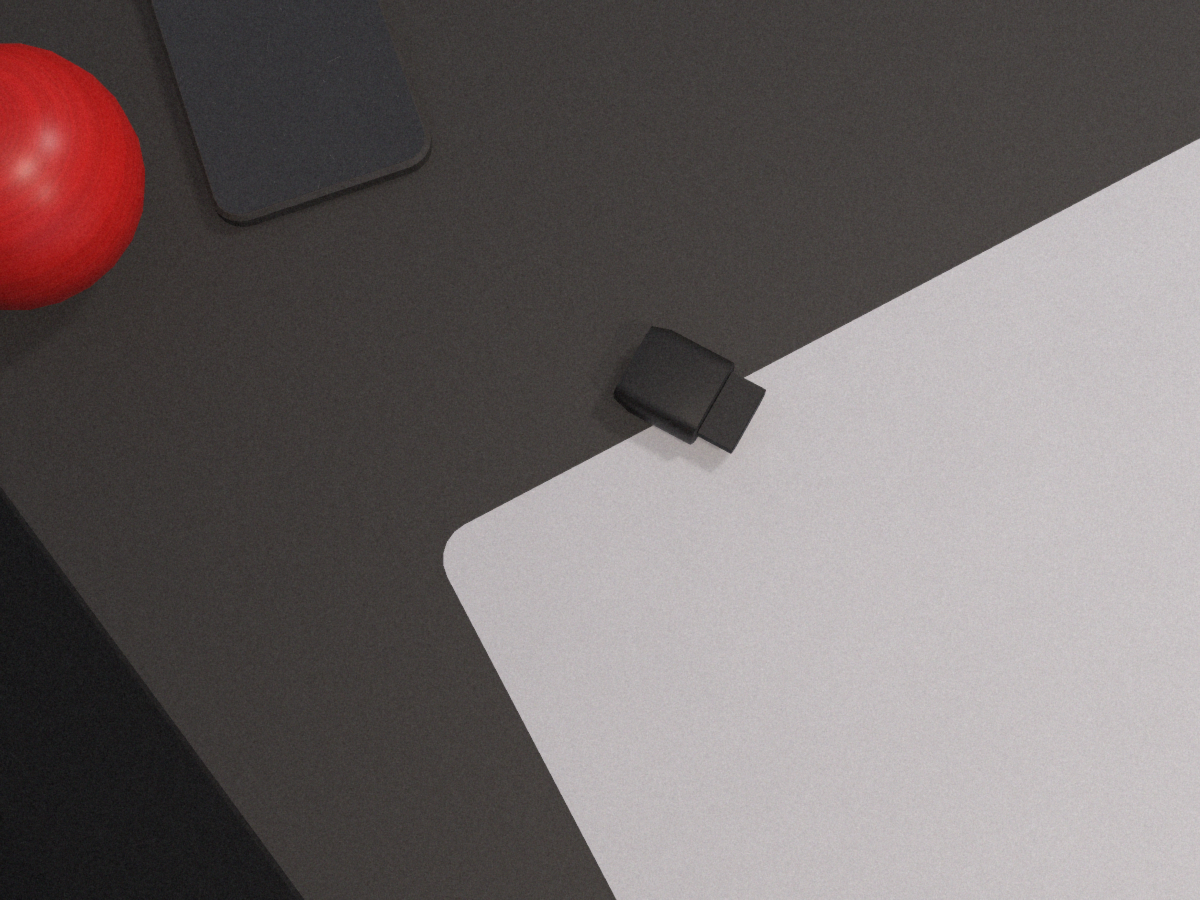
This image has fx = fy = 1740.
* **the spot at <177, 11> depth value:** 600 mm
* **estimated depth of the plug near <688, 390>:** 557 mm
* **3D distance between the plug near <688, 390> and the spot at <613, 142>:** 97 mm
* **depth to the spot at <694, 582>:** 555 mm
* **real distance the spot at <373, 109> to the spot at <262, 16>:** 53 mm
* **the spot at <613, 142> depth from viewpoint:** 594 mm
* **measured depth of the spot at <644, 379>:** 558 mm
